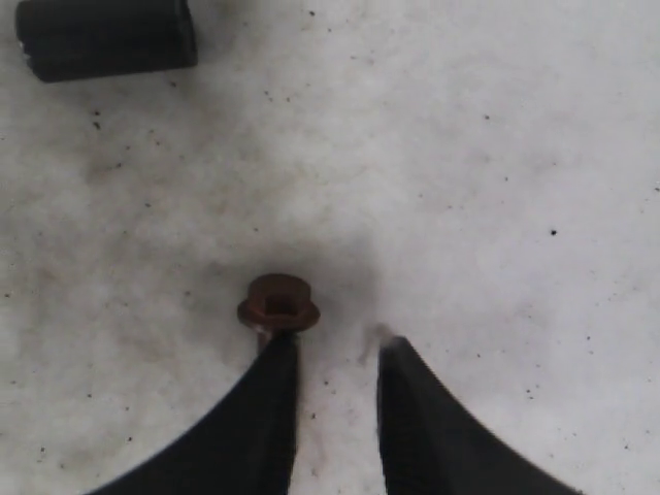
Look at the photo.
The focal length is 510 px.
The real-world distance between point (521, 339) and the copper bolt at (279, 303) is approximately 7.1 centimetres.
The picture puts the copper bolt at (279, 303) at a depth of 12.9 centimetres.
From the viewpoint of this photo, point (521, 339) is 14.7 centimetres away.
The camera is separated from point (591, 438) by 15.5 centimetres.
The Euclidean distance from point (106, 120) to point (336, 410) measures 9.8 centimetres.
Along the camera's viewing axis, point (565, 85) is 13.6 centimetres out.
